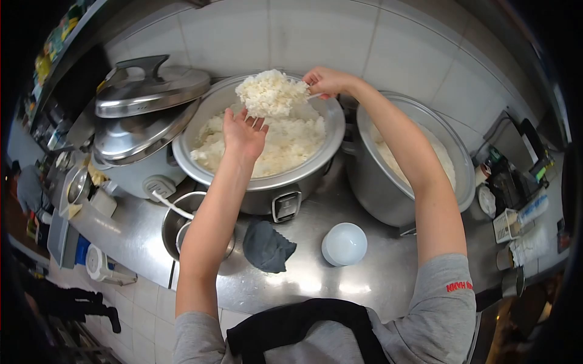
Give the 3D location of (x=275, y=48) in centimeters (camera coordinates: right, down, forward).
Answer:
(-5.0, -42.9, 45.0)

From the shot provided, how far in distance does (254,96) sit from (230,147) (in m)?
0.097

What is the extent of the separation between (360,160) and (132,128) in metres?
0.657

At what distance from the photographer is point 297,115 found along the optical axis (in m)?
0.552

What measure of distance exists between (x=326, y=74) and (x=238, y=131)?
184 millimetres

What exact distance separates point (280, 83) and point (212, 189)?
0.206 meters

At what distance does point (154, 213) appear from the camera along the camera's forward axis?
1.787 feet

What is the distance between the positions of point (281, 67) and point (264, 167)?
0.372 metres

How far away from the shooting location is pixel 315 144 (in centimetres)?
43.9

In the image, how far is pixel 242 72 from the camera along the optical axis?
0.543 meters

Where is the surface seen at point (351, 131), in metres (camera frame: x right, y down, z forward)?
(0.154, -0.149, 0.454)

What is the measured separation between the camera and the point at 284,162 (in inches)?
14.61

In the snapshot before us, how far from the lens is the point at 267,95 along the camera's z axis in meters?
0.276

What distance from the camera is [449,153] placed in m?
0.468

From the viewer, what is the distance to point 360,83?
0.261 metres

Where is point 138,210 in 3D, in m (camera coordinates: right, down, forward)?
(-0.601, 0.083, 0.545)

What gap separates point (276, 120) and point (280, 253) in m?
0.376

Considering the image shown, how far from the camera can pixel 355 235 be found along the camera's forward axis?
0.442 metres
